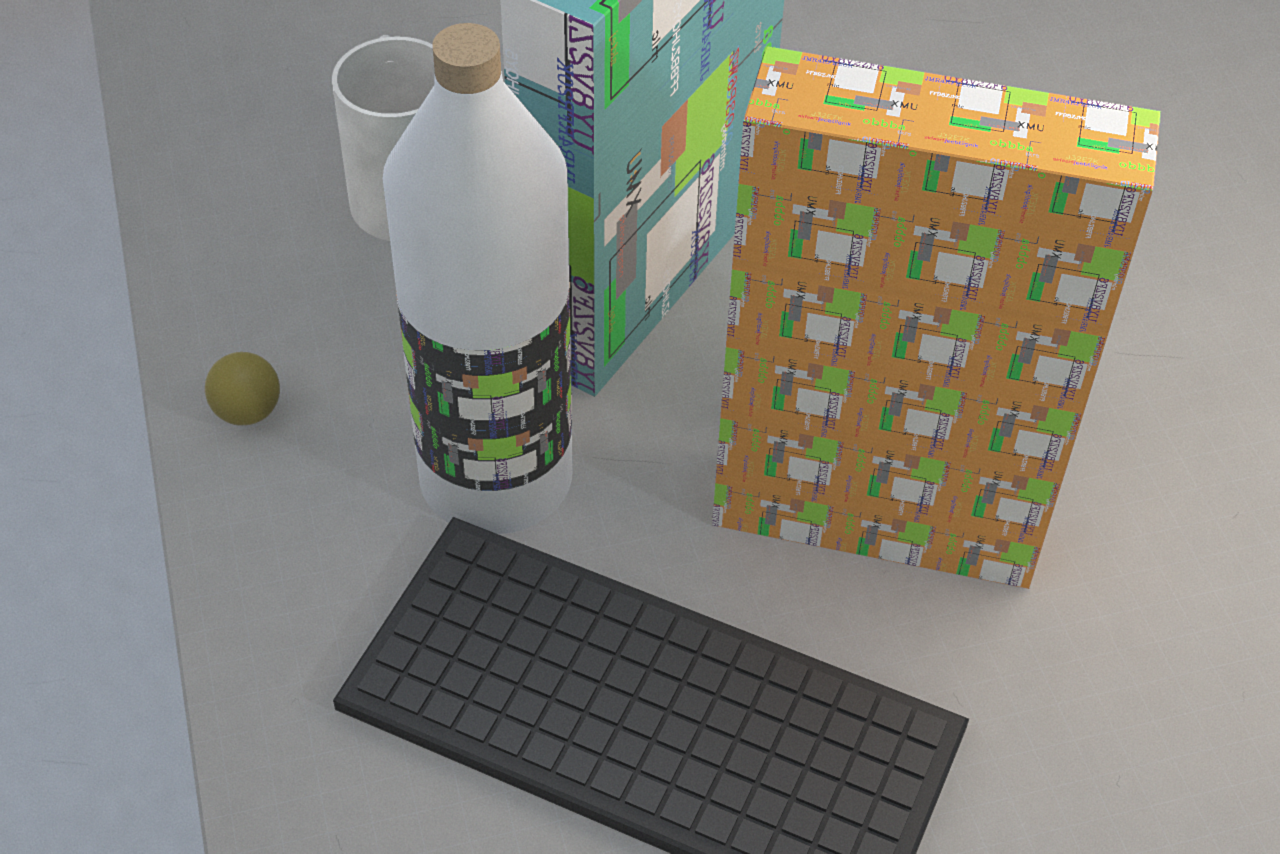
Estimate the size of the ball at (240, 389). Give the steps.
True span ≈ 4.1 cm
Edges: (205, 389), (279, 389)
Span in pixels = 279 − 205 = 74 px
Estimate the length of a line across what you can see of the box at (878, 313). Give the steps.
True span ≈ 17.8 cm
Edges: (730, 289), (1102, 351)
Span in pixels = √((1102 − 730)² + (351 − 289)²) = 377 px
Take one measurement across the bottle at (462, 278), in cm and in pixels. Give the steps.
True span ≈ 8.5 cm
Edges: (395, 281), (568, 275)
Span in pixels = √((568 − 395)² + (281 − 275)²) = 173 px
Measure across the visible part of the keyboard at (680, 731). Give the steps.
True span ≈ 30.0 cm
Edges: (388, 617), (926, 827)
Span in pixels = √((926 − 388)² + (827 − 617)²) = 578 px
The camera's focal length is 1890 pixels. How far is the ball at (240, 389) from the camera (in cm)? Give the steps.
Depth = focal length × true span ÷ span in pixels = 1890 × 4.1 ÷ 74 = 104.7 cm
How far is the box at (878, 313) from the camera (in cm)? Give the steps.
Depth = focal length × true span ÷ span in pixels = 1890 × 17.8 ÷ 377 = 89.2 cm
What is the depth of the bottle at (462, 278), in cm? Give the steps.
Depth = focal length × true span ÷ span in pixels = 1890 × 8.5 ÷ 173 = 92.9 cm
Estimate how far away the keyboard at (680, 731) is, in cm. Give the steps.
Depth = focal length × true span ÷ span in pixels = 1890 × 30.0 ÷ 578 = 98.1 cm
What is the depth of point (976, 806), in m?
0.96
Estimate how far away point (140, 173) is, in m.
1.24
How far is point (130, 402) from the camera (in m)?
2.24
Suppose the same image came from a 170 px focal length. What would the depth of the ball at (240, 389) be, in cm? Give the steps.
Depth = focal length × true span ÷ span in pixels = 170 × 4.1 ÷ 74 = 9.4 cm
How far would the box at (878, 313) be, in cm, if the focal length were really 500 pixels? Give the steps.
Depth = focal length × true span ÷ span in pixels = 500 × 17.8 ÷ 377 = 23.6 cm
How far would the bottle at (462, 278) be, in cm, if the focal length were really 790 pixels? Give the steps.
Depth = focal length × true span ÷ span in pixels = 790 × 8.5 ÷ 173 = 38.8 cm
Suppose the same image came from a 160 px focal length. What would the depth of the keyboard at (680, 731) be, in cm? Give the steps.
Depth = focal length × true span ÷ span in pixels = 160 × 30.0 ÷ 578 = 8.3 cm
